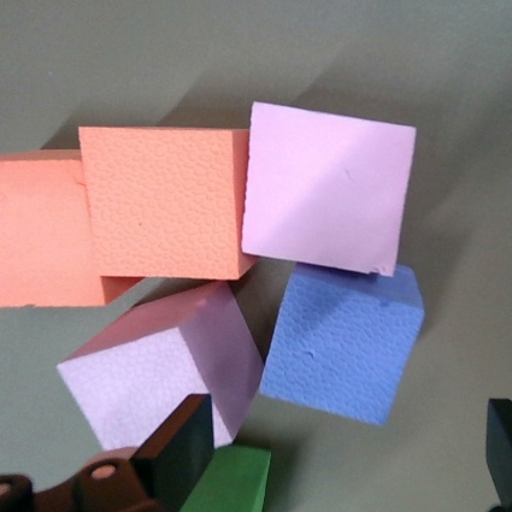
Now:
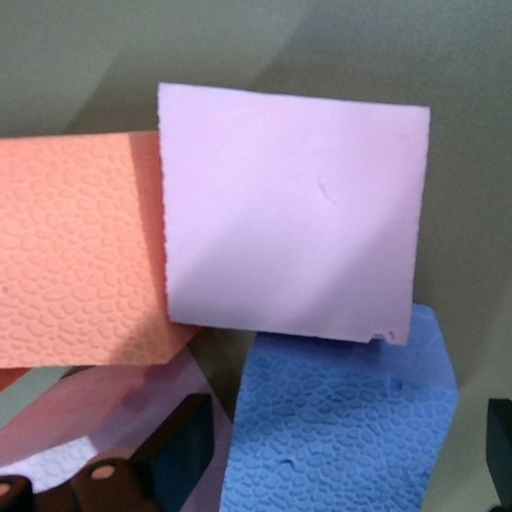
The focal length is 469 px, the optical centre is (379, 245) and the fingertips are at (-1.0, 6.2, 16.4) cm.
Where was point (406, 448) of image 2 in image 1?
[388, 347]
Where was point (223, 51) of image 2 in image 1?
[278, 75]
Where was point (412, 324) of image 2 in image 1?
[397, 268]
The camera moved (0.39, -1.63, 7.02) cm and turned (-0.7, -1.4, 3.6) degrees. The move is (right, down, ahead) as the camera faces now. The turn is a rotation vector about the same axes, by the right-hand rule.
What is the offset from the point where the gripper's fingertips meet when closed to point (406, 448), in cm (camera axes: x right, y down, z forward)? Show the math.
Match in image 1: (388, 347)
Lens distortion: small
Without the rotation = (388, 347) rotated by (0.7, 1.4, -3.6) degrees = (406, 340)
Parallax in y = 340 − 448 = -108 px
Pixels from centre = 340 − 245 = 95 px
Depth = (focal length × move down − pixels from centre × move ahead) / parallax = (469 × (-1.63) − 95 × 7.02) / (-108) = (-764.47 − 666.9) / (-108) = -1431.37 / (-108) = 13.3 cm
Right of the camera = (x − centre x) × depth / focal length = (406 − 379) × 13.3 / 469 = 0.8 cm
Down from the camera = (y − centre y) × depth / focal length = (448 − 245) × 13.3 / 469 = 5.8 cm
Offset = (right, down, depth) − fingertips = (0.8, 5.8, 13.3) − (-1.0, 6.2, 16.4) = (1.8, -0.4, -3.1) cm
Between the fingers? maybe
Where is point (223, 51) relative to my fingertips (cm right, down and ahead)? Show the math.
Match in image 1: (278, 75)
Lens distortion: small
Without the rotation = (278, 75) rotated by (0.7, 1.4, -3.6) degrees = (279, 76)
Parallax in x = 279 − 223 = 56 px
Pixels from centre = 279 − 379 = -100 px
Depth = (focal length × move right − pixels from centre × move ahead) / parallax = (469 × 0.39 − (-100) × 7.02) / 56 = (182.91 − (-702)) / 56 = 884.91 / 56 = 15.8 cm
Right of the camera = (x − centre x) × depth / focal length = (223 − 379) × 15.8 / 469 = -5.3 cm
Down from the camera = (y − centre y) × depth / focal length = (51 − 245) × 15.8 / 469 = -6.5 cm
Offset = (right, down, depth) − fingertips = (-5.3, -6.5, 15.8) − (-1.0, 6.2, 16.4) = (-4.3, -12.7, -0.6) cm
Between the fingers? no
